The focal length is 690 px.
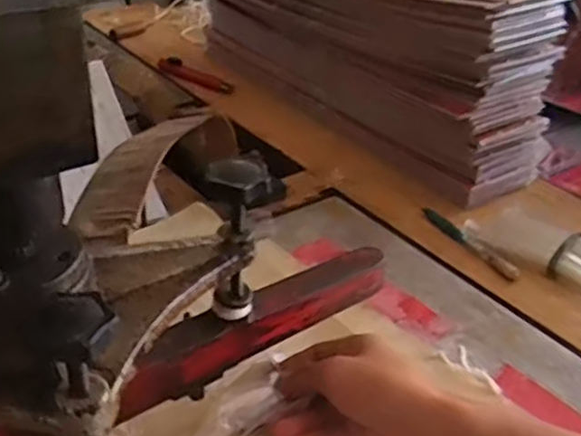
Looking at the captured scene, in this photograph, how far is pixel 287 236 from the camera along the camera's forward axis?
26.96 inches

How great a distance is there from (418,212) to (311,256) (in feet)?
0.505

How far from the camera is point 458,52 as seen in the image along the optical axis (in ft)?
2.334

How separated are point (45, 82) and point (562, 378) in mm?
445

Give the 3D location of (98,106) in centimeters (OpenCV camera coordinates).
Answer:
(-21.1, -12.3, 76.3)

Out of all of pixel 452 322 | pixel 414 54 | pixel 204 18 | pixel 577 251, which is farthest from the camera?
pixel 204 18

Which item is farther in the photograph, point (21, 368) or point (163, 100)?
point (163, 100)

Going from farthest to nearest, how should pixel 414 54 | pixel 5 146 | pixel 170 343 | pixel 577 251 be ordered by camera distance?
pixel 414 54
pixel 577 251
pixel 170 343
pixel 5 146

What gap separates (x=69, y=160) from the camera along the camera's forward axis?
283mm

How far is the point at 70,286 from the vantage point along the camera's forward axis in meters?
0.310

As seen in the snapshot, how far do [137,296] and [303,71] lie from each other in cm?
65.6

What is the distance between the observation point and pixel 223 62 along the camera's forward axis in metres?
1.101

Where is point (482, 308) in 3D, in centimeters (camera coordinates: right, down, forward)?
(16.8, 7.9, 60.0)

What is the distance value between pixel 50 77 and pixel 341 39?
0.661 metres

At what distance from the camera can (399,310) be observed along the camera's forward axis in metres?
0.590

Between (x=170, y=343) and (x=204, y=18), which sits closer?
(x=170, y=343)

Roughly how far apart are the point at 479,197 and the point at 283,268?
0.271 metres

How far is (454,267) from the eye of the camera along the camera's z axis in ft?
2.168

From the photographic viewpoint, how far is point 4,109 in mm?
259

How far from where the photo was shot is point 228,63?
109.1 cm

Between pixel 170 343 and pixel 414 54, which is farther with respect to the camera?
pixel 414 54

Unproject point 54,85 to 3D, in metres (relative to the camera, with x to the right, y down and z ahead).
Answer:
(-0.089, -0.050, 0.264)

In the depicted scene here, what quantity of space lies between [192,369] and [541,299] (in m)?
0.353
